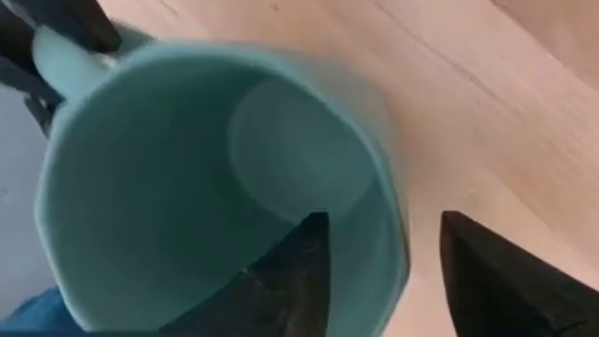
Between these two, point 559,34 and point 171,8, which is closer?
point 559,34

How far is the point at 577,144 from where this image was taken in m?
0.158

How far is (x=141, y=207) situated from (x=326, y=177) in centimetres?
6.9

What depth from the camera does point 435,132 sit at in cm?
18.1

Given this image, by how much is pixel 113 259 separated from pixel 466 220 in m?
0.089

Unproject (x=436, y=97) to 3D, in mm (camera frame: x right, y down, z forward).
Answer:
(53, -27, 180)

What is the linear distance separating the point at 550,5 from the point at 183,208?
14.4 cm

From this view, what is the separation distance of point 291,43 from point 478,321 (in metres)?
0.153

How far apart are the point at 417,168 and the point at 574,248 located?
62mm

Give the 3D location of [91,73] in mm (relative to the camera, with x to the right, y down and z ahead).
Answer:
(-48, -22, 115)

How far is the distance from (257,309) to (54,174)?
7.1cm

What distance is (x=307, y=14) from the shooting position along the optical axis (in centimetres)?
20.3

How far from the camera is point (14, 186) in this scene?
1480mm

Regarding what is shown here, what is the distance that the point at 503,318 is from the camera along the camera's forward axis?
71 millimetres

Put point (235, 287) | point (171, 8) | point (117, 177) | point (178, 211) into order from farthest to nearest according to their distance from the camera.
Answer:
point (171, 8)
point (178, 211)
point (117, 177)
point (235, 287)

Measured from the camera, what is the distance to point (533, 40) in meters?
0.164

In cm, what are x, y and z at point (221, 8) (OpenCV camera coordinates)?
(-3.6, -7.4, 22.3)

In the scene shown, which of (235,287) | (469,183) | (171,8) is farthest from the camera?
(171,8)

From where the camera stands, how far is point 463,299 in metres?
0.088

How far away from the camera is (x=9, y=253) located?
1.505 metres

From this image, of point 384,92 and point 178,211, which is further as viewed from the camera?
point 384,92

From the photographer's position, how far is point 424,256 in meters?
0.184

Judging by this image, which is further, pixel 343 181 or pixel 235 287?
pixel 343 181
